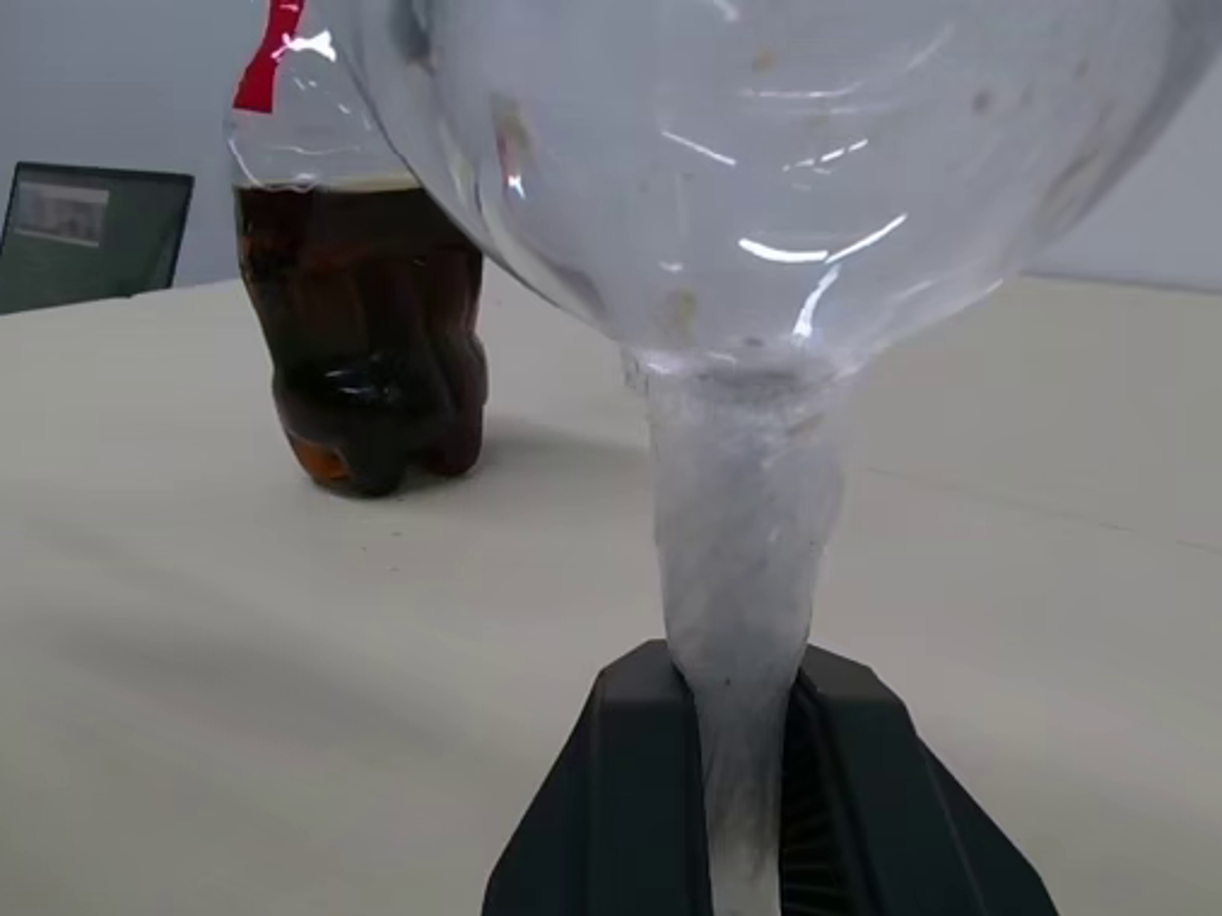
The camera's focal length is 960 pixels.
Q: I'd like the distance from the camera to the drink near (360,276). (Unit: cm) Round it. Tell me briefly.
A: 25 cm or so.
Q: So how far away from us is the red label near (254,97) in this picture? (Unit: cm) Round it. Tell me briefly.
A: The depth is 23 cm.
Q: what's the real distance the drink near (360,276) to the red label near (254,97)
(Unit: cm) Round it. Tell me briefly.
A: Somewhere around 5 cm.
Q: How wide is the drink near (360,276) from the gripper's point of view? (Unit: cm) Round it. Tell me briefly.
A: It measures about 6 cm.
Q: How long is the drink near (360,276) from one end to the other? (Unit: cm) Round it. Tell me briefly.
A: around 9 cm
